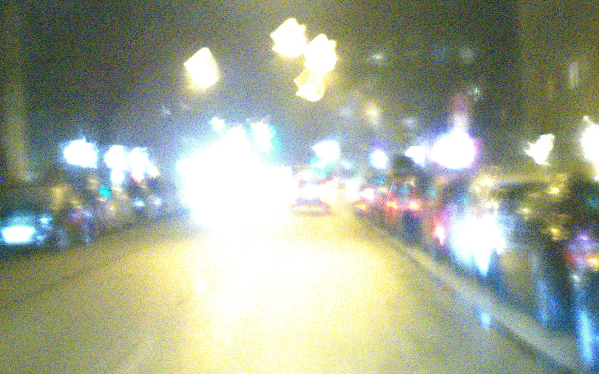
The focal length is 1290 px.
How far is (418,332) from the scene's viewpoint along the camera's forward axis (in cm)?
1233

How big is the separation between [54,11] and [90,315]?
30.6m

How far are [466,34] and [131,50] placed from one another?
98.3 ft

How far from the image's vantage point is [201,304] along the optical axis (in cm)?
1488

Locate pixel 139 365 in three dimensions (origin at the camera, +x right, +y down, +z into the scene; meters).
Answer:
(-1.26, 1.39, 10.18)

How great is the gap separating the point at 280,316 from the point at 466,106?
25661 millimetres

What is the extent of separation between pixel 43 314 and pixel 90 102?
132 feet

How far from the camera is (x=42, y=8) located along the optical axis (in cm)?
4124

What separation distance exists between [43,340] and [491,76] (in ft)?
92.7

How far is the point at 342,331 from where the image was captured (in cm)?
1224

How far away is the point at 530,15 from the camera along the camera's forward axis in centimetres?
7518

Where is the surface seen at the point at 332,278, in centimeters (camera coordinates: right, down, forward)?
(48, 133, 1889)

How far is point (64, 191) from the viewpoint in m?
27.4

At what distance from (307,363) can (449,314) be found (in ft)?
12.8

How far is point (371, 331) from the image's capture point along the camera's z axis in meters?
12.7

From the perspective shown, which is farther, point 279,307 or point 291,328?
point 279,307

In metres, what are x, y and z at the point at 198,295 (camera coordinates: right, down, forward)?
(-1.26, 1.35, 16.17)

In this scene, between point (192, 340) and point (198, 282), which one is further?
point (198, 282)

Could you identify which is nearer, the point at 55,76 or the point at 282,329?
the point at 282,329

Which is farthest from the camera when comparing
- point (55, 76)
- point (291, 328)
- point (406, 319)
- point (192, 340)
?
point (55, 76)

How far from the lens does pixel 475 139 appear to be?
38.7 meters

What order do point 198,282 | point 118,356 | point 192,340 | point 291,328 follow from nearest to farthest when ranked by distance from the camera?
1. point 118,356
2. point 192,340
3. point 291,328
4. point 198,282

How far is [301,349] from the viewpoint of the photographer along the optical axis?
11.2 meters
